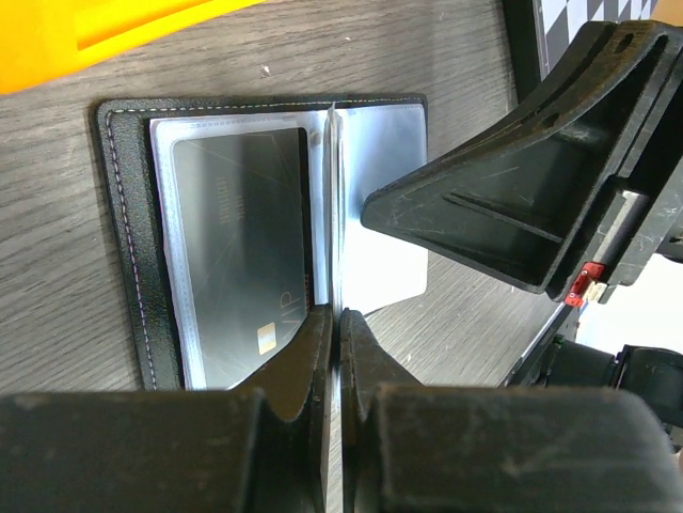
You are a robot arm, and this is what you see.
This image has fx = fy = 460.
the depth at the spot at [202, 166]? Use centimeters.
14.3
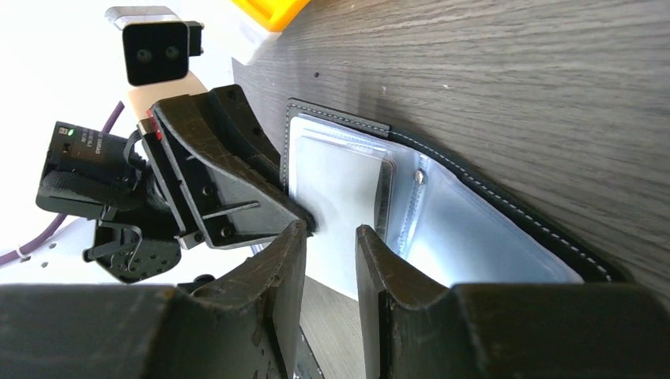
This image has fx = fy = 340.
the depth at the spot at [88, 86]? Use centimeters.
58.7
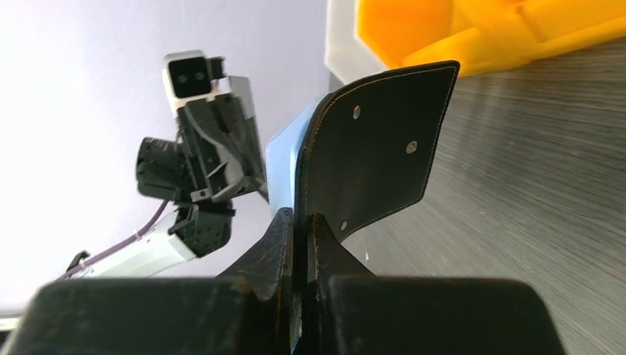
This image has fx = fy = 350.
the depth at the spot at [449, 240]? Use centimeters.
28.1
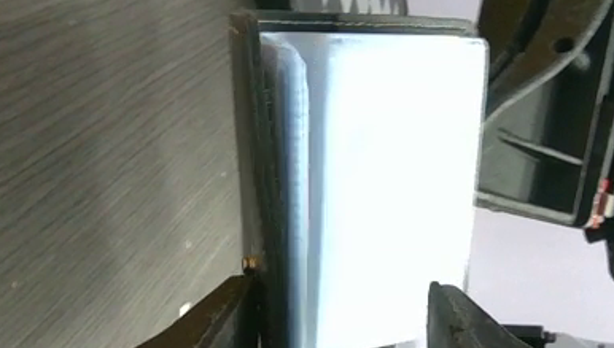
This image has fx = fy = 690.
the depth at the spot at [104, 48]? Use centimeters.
22.4
